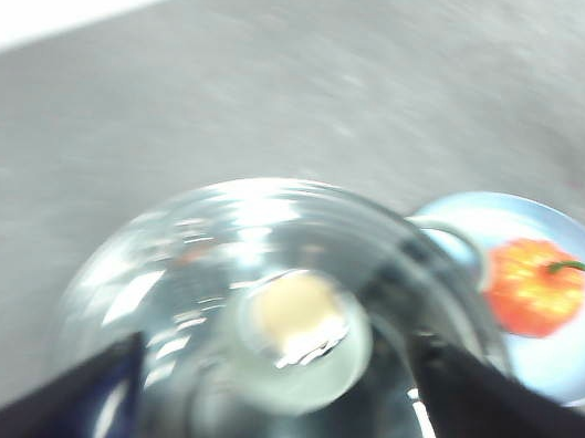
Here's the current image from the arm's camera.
my fingertips and the plate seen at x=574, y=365, less than 700 millimetres apart?
=> Yes
Measure the sideways offset of the lid from the jaws.
=> Left: 2 millimetres
35 millimetres forward along the gripper axis — would that still leave it short of the lid?
=> Yes
